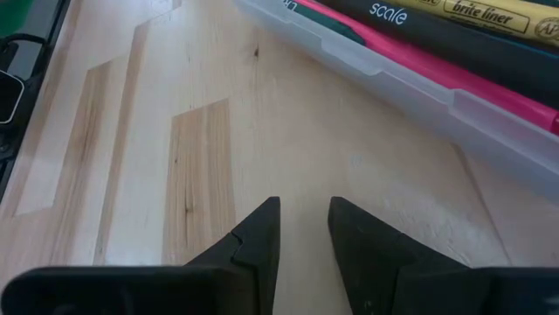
What move in the plane perpendicular to the gripper's axis makes the tool tip face the pink pen head-on? Report lengths in cm. right by 3.8 cm, up by 5.0 cm
The yellow highlighter, left of the hand or right of it? right
So how far away from us is the yellow highlighter in this picture? Report lengths in cm. 8.3 cm
